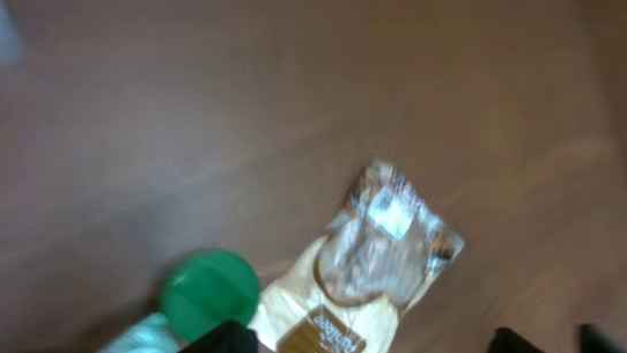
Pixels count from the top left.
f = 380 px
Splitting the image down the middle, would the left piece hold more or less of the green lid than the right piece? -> More
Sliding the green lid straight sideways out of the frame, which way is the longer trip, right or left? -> Right
